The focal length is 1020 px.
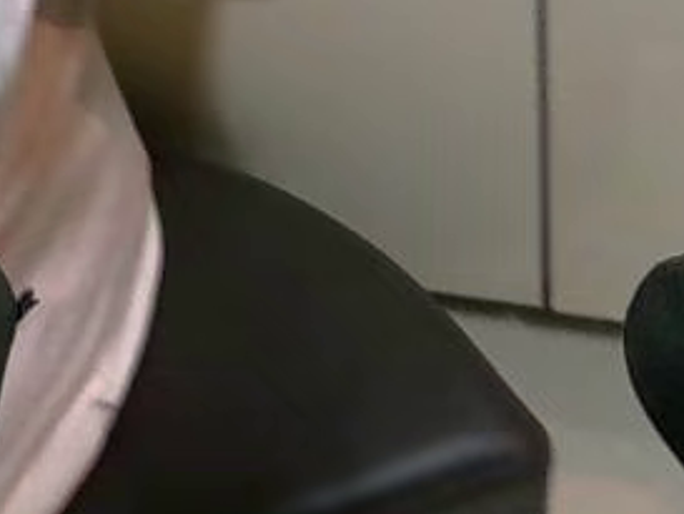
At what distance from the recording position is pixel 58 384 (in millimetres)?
392

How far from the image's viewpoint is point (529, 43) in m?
0.556

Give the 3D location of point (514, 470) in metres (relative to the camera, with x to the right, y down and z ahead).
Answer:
(0.071, 0.089, 0.436)

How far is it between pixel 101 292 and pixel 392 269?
0.166 m

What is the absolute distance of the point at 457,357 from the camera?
1.515 feet

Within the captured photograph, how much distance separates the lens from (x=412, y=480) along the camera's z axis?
43.5 cm

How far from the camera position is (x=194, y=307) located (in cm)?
50.9

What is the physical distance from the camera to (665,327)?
100 millimetres

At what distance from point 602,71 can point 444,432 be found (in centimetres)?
23.0

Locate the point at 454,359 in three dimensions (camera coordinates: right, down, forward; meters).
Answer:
(0.049, 0.045, 0.460)

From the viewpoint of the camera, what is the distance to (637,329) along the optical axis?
10.6 centimetres

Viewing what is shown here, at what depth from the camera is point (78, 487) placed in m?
0.453

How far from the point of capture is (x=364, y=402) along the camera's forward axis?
17.91 inches

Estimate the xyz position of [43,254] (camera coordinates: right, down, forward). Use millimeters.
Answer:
(-106, -1, 354)

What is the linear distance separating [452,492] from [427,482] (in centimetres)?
1.2
